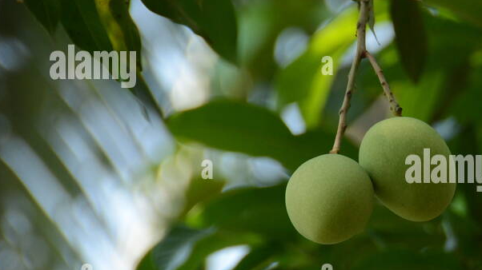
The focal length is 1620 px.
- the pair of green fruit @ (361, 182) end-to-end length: 0.112m
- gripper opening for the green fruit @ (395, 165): 0.074m
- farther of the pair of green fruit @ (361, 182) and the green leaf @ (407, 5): the green leaf
